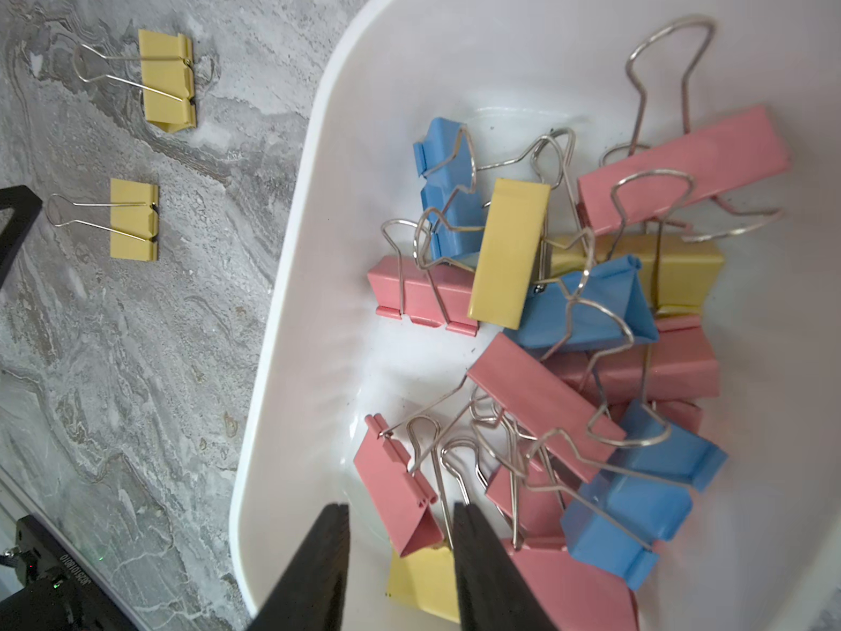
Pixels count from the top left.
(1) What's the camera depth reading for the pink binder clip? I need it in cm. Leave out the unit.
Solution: 14.9
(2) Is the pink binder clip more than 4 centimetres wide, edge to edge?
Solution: no
